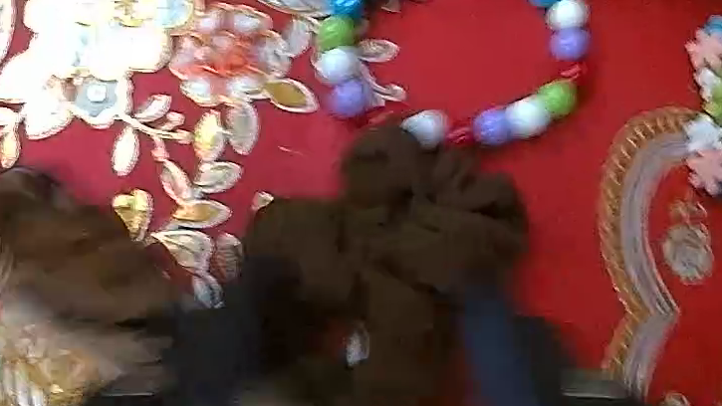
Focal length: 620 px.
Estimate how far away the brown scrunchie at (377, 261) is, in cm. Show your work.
True span ≈ 6.2 cm
Opposite edges: (298, 395), (433, 152)
Apparent span = √((433 − 298)² + (395 − 152)²) = 278 px
Distance from the camera = focal length × true span ÷ apparent span = 620 × 6.2 ÷ 278 = 13.8 cm
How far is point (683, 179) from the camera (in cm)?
15.3
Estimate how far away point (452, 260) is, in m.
0.13
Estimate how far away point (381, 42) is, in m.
0.16
